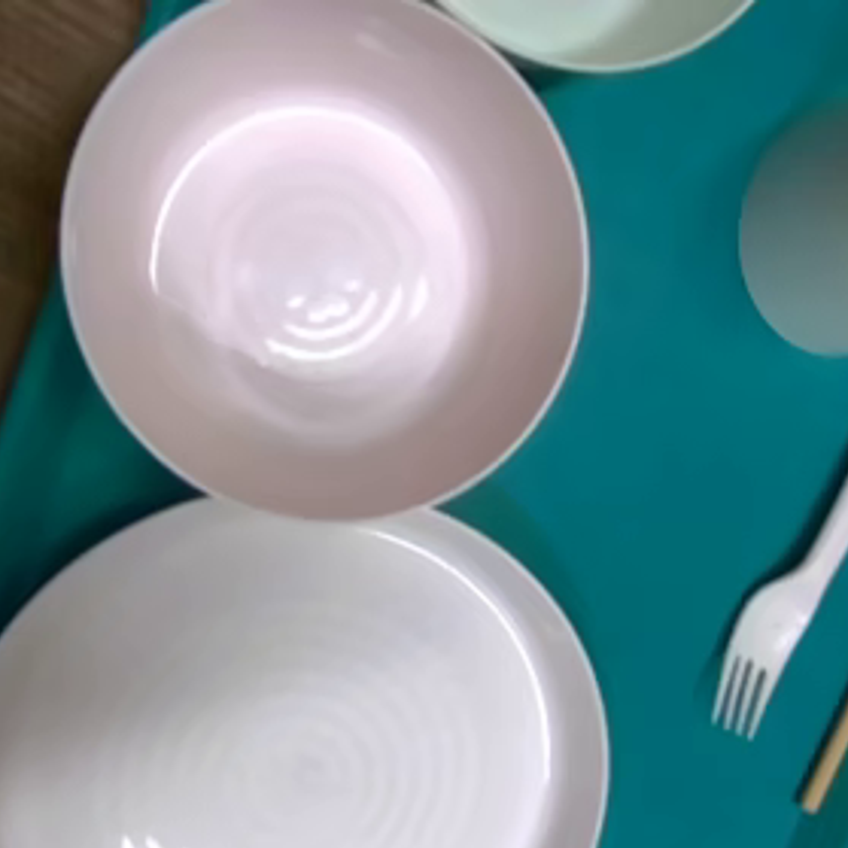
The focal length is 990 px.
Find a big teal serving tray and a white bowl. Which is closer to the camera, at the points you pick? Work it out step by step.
Big teal serving tray: pixel (654, 503), depth ≈ 30.9 cm
White bowl: pixel (323, 211), depth ≈ 25.6 cm
Depths: 25.6 < 30.9
Closer to the camera: white bowl
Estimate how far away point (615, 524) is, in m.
0.307
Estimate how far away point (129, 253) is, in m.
0.231
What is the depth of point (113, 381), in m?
0.217
